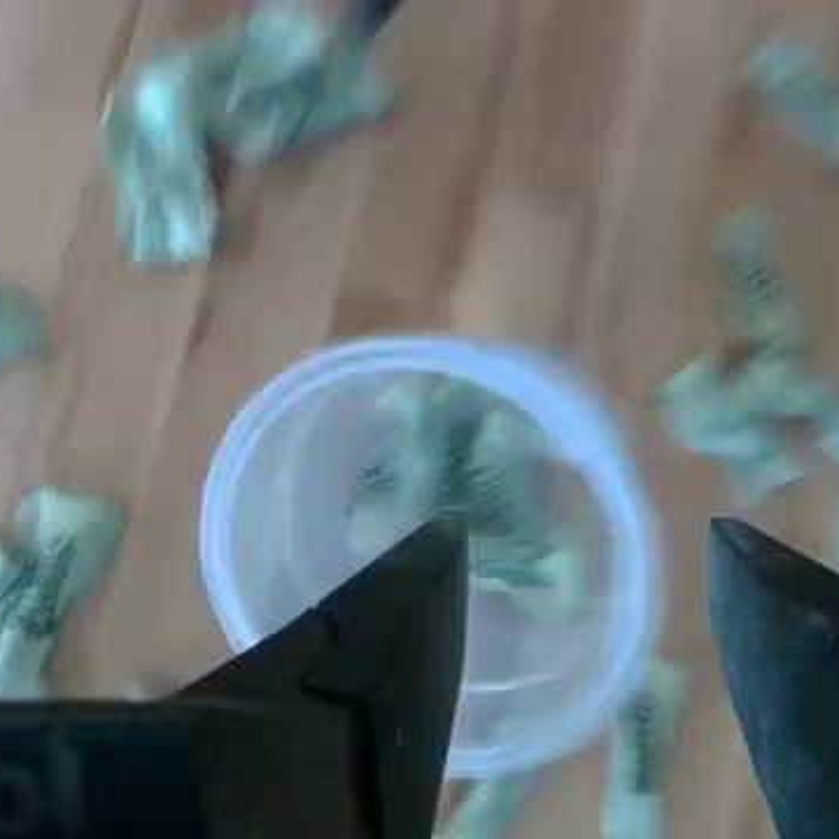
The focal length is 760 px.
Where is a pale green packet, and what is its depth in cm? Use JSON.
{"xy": [642, 737], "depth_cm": 26.3}
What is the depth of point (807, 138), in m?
0.32
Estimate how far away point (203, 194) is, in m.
0.27
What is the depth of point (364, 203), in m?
0.28
